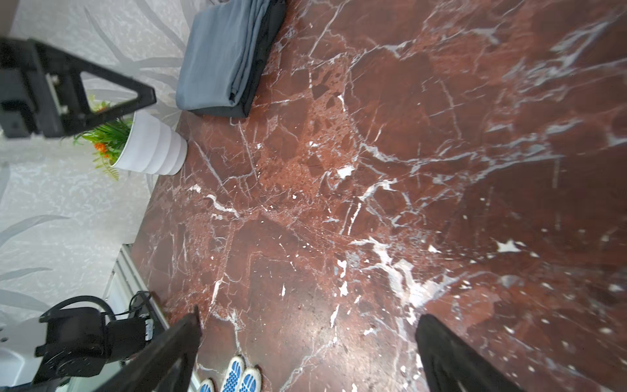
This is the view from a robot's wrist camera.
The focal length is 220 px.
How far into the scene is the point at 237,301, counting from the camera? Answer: 31.9 cm.
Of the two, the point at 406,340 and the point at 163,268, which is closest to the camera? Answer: The point at 406,340.
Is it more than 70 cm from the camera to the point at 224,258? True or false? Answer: False.
